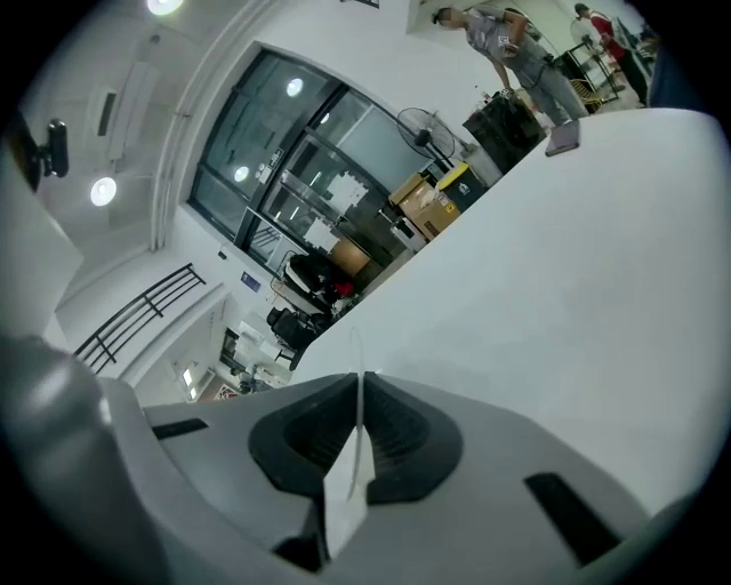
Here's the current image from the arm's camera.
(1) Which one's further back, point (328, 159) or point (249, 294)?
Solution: Point (249, 294).
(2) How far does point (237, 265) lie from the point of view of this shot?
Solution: 3.02 meters.
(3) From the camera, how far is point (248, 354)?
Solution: 3.65 meters.
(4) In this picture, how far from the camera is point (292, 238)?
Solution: 2.97 meters.
